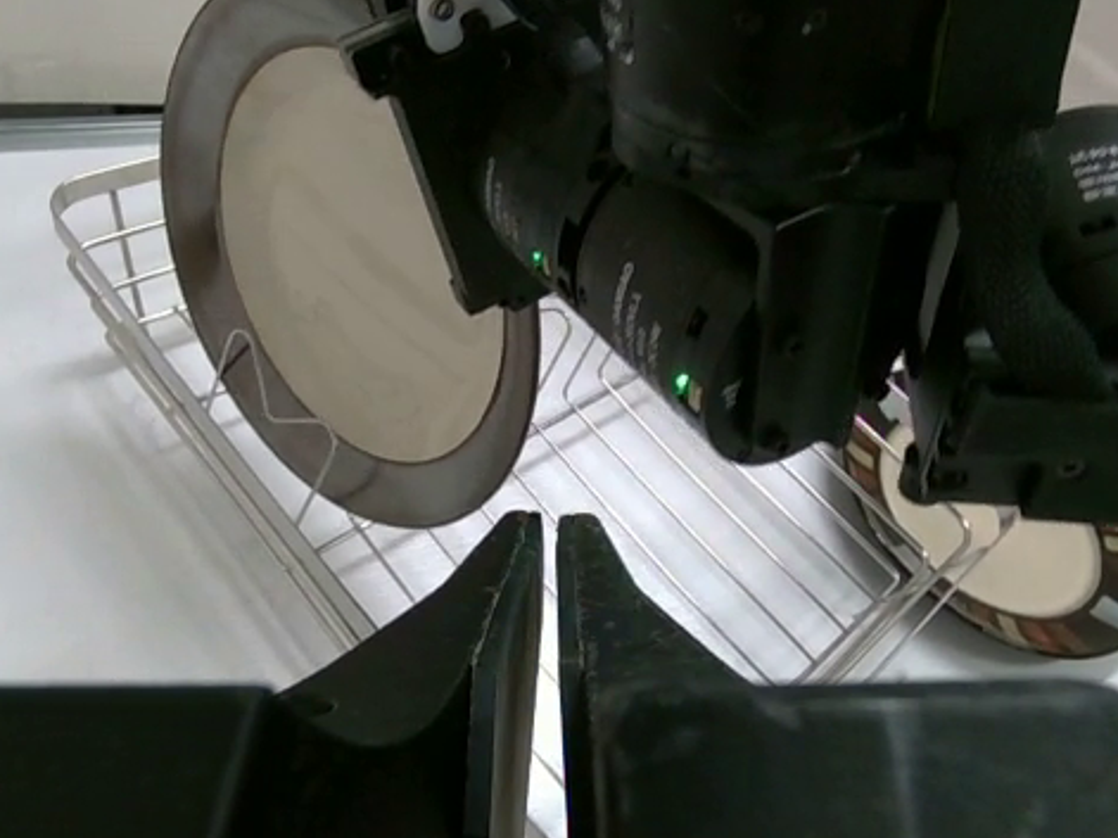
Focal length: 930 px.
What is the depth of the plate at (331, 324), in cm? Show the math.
True span ≈ 21.8 cm
Edge pixels: (197, 20), (471, 511)
Span in pixels = √((471 − 197)² + (511 − 20)²) = 562 px
Depth = focal length × true span / span in pixels = 930 × 21.8 / 562 = 36.1 cm
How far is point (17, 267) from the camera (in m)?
0.519
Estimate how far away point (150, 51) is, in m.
0.615
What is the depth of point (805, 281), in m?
0.165
